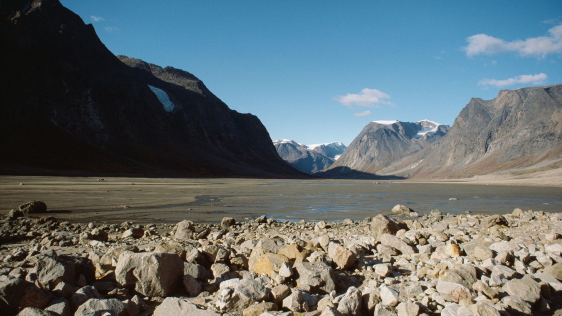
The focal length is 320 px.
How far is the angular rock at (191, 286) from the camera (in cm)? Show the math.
Opposite edges: (184, 274), (198, 294)
Real span ≈ 38.4 cm
Span in the image = sqrt((198 - 184)^2 + (294 - 274)^2) = 24 px
Depth = focal length * real span / span in the image = 320 * 38.4 / 24 = 512.0 cm
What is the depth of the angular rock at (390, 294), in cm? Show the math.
Opposite edges: (389, 285), (389, 306)
Real span ≈ 29.3 cm
Span in the image = 306 - 285 = 21 px
Depth = focal length * real span / span in the image = 320 * 29.3 / 21 = 446.5 cm
